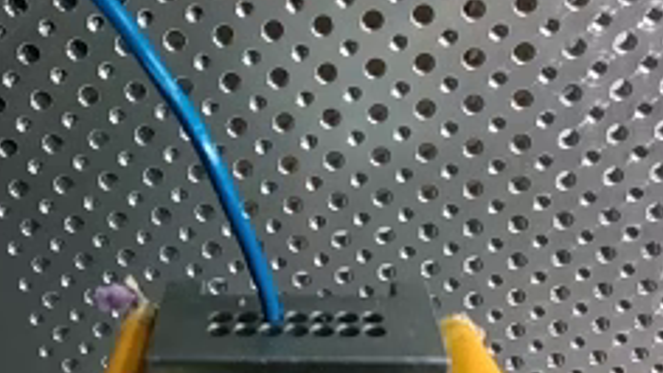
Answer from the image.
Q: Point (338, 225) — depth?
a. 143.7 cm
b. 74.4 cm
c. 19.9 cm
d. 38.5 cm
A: d.
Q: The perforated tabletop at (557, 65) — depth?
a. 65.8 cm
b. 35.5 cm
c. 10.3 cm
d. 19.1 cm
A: b.
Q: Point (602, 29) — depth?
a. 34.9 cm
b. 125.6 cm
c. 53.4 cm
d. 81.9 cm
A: a.
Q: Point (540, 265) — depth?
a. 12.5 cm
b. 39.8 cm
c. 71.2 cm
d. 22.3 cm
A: b.
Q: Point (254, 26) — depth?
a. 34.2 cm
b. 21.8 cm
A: a.
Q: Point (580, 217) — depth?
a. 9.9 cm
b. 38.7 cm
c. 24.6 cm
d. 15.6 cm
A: b.
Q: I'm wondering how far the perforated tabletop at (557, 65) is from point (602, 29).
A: 2.2 cm
